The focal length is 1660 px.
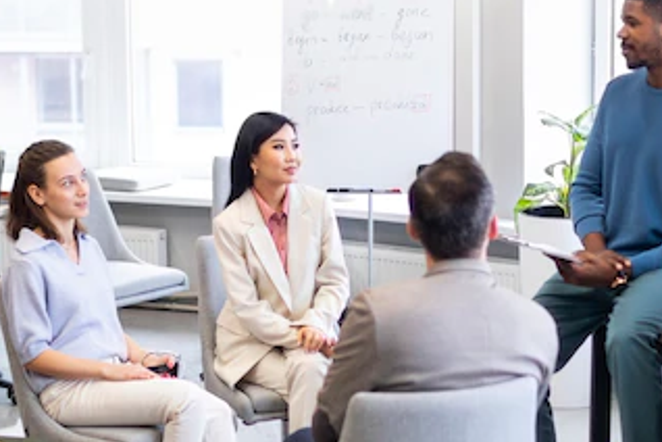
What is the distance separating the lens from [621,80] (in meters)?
4.35

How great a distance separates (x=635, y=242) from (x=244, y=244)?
3.36ft

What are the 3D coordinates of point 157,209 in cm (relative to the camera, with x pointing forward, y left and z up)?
(738, 76, 5)

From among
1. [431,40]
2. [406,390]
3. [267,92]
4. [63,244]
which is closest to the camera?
[406,390]

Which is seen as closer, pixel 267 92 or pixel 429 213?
pixel 429 213

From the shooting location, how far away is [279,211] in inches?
176

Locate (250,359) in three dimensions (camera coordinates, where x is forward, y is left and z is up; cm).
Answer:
(435, 21, -36)

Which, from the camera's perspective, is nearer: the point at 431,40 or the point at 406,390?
the point at 406,390

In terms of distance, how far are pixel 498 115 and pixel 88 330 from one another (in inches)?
92.8

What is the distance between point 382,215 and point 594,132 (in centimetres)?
226

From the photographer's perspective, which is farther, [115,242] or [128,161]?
[128,161]

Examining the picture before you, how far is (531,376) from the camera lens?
122 inches

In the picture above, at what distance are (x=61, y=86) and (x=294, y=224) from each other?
3.50m

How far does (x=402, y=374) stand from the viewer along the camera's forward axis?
303 centimetres

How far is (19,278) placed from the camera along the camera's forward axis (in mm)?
3978

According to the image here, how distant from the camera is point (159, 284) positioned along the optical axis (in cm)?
576

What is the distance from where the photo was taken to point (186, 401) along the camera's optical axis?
403cm

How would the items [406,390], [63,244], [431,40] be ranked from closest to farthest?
[406,390] → [63,244] → [431,40]

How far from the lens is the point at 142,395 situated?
4.04 metres

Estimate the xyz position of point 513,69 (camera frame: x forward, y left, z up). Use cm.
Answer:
(598, -66, 54)

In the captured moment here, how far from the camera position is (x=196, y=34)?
7.47 metres

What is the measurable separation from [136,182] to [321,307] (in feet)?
9.63

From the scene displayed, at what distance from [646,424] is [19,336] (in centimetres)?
152
